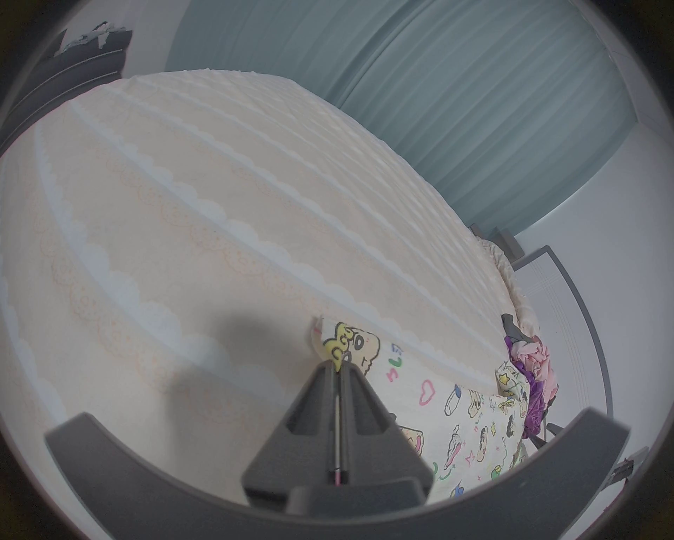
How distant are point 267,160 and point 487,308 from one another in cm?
55.8

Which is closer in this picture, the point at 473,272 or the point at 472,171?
the point at 473,272

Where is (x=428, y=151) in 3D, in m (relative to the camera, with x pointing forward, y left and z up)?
(0.948, -0.581, 0.742)

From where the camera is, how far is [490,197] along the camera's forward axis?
1023mm

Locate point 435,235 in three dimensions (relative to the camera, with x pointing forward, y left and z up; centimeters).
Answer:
(37.7, -22.4, 7.7)

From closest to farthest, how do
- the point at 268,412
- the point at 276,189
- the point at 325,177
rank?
the point at 268,412 < the point at 276,189 < the point at 325,177

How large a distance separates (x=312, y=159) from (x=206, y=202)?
0.175 meters

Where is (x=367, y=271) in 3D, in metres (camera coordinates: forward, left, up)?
(0.171, -0.030, -0.002)

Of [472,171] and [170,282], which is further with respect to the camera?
[472,171]

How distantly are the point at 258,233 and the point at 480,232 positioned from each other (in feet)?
5.635

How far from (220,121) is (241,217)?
0.586 feet

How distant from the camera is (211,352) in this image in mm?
75

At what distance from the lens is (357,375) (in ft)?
0.256

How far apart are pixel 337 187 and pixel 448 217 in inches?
24.47

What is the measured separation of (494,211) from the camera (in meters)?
1.194

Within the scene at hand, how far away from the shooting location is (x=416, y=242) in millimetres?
284

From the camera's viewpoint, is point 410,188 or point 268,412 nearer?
point 268,412

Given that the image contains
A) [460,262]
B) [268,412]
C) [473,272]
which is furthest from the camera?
[473,272]

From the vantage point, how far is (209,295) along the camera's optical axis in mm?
87

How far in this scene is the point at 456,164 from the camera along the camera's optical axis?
3.117 ft

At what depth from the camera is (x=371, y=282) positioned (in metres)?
0.166

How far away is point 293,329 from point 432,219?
1.557 ft

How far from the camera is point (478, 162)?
89.6cm
